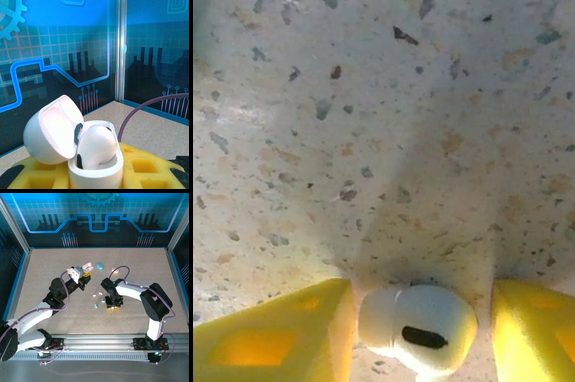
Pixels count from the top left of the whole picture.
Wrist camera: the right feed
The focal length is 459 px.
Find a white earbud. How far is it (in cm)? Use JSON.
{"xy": [416, 320], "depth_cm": 8.4}
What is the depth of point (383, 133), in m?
0.075
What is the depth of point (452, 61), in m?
0.069
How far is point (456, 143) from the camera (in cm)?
7.5
